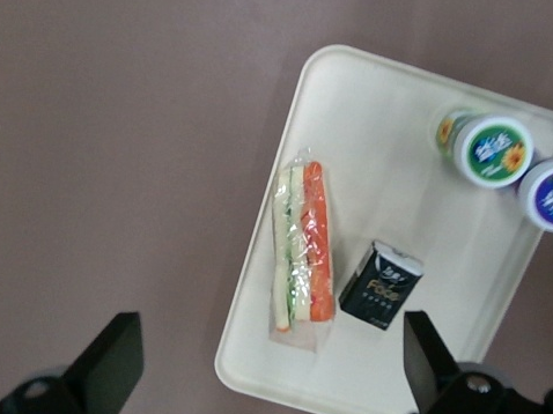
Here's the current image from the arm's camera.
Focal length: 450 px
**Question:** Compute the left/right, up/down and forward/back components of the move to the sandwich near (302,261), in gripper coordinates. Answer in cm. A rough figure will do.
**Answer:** right: 1 cm, down: 6 cm and forward: 22 cm

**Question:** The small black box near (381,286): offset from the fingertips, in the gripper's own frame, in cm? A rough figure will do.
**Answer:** right: 8 cm, down: 10 cm and forward: 26 cm

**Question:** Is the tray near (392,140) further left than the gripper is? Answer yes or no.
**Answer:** no

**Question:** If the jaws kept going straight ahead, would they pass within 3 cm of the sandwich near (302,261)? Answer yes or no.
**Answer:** no

